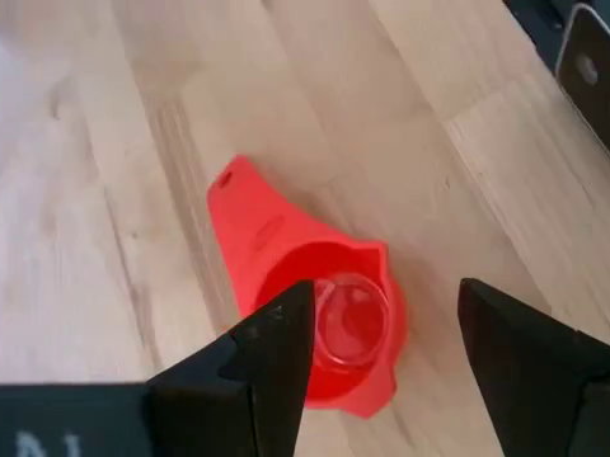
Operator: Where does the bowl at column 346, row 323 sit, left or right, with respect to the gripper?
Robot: left
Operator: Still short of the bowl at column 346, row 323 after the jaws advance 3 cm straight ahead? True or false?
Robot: True.
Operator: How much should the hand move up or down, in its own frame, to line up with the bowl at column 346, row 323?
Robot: 3.5 cm down.
